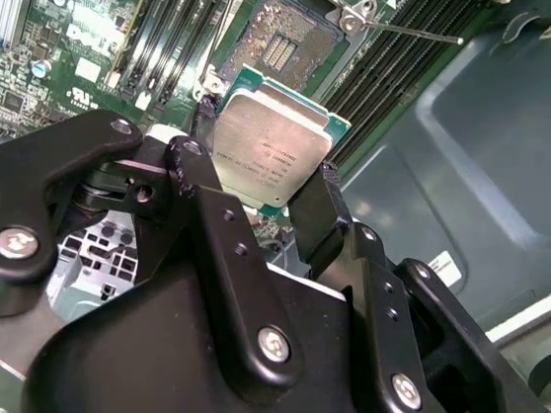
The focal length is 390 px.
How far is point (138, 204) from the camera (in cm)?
10.7
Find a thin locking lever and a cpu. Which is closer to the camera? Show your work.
Thin locking lever: pixel (412, 32), depth ≈ 17.7 cm
Cpu: pixel (271, 142), depth ≈ 14.4 cm
Depths: 14.4 < 17.7
Closer: cpu
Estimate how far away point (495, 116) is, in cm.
19.3
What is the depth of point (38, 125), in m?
0.262
